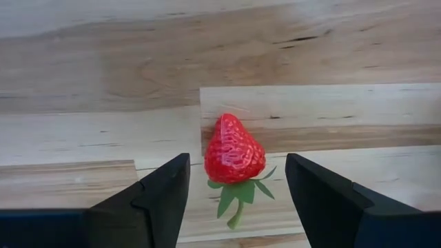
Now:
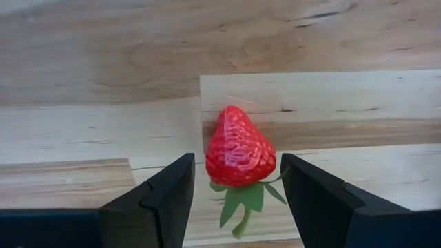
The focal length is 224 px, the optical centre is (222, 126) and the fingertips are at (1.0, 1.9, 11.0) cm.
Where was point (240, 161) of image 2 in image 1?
[234, 161]
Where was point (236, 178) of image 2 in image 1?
[231, 175]
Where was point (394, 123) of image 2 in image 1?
[367, 129]
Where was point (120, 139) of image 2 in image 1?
[127, 142]
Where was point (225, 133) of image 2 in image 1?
[222, 137]
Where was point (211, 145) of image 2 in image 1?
[209, 147]
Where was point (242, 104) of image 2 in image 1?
[237, 112]
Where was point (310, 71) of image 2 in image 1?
[295, 85]
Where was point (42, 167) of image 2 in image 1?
[54, 168]
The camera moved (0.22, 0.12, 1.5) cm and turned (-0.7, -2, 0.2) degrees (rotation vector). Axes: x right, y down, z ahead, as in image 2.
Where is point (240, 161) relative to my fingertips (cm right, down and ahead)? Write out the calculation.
Match in image 1: (234, 161)
Lens distortion: small
With the camera's turn undone = (234, 161) rotated by (0.7, 2, -0.2) degrees = (242, 158)
Parallax in y = 158 - 161 = -3 px, too small to triangulate
Depth by eye ~ 8.9 cm
Right of the camera = (x - centre x) * depth / focal length = (240 - 222) * 8.9 / 224 = 0.7 cm
Down from the camera = (y - centre y) * depth / focal length = (161 - 126) * 8.9 / 224 = 1.4 cm
From the fingertips = (right, down, depth) - fingertips = (0.7, 1.4, 8.9) - (1.0, 1.9, 11.0) = (-0.3, -0.5, -2.1) cm
Between the fingers? maybe
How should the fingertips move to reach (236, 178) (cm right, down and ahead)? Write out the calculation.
Match in image 1: (231, 175)
Lens distortion: small
With the camera's turn undone = (231, 175) rotated by (0.7, 2, -0.2) degrees = (239, 172)
Parallax in y = 172 - 178 = -6 px, too small to triangulate
Depth by eye ~ 9.0 cm
Right of the camera = (x - centre x) * depth / focal length = (236 - 222) * 9.0 / 224 = 0.6 cm
Down from the camera = (y - centre y) * depth / focal length = (178 - 126) * 9.0 / 224 = 2.1 cm
From the fingertips = (right, down, depth) - fingertips = (0.6, 2.1, 9.0) - (1.0, 1.9, 11.0) = (-0.4, 0.2, -2.0) cm
Between the fingers? yes
